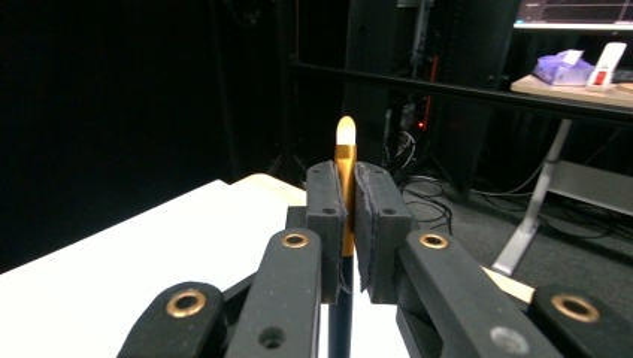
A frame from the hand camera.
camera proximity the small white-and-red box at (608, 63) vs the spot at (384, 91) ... the small white-and-red box at (608, 63)
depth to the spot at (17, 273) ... 0.40 m
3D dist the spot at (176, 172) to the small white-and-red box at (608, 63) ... 1.39 m
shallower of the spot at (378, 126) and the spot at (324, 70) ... the spot at (324, 70)
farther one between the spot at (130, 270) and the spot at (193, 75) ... the spot at (193, 75)
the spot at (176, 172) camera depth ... 1.21 m
